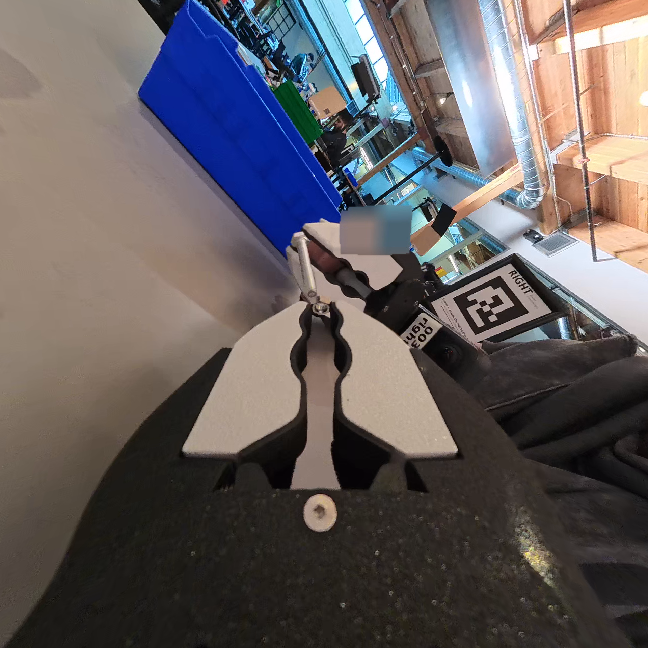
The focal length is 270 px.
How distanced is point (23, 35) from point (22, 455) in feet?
0.975

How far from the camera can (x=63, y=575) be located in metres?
0.045

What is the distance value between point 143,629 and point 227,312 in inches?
8.14

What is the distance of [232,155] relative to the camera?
0.319 m

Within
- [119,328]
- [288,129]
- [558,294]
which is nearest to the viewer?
[119,328]

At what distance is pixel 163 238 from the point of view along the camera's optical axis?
0.210 metres

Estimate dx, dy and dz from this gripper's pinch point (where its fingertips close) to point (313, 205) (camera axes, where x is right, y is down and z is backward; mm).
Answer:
(-13, -143, -207)

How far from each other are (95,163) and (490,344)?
55.3 centimetres

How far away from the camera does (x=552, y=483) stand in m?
0.307

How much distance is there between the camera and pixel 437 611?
0.127 ft

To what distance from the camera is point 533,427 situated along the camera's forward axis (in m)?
0.355

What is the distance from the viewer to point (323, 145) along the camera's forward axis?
1.888m

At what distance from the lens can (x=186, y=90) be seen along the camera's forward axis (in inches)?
11.07

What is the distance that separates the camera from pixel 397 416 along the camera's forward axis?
71 millimetres

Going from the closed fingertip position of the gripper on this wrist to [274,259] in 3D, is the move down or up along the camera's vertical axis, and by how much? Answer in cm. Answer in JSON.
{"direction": "up", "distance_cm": 7.9}

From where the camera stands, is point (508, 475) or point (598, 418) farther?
point (598, 418)

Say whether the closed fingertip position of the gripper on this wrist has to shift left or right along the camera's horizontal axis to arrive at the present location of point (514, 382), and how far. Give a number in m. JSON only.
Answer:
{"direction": "right", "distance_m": 0.272}

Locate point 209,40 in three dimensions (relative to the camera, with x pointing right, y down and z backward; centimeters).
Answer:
(-10.8, -26.5, -25.5)

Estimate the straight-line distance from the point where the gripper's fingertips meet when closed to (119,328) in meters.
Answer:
0.109

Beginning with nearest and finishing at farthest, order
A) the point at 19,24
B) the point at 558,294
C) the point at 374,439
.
the point at 374,439
the point at 19,24
the point at 558,294

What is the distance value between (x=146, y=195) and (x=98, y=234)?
7.4 cm

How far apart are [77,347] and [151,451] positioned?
0.098m

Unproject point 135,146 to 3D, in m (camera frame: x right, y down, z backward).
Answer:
(-0.167, -0.157, -0.241)

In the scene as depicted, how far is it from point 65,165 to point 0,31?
0.112 m

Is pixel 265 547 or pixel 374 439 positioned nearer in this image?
pixel 265 547

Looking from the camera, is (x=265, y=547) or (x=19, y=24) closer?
(x=265, y=547)

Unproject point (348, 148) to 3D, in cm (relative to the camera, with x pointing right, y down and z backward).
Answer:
(32.8, -231.9, -359.6)
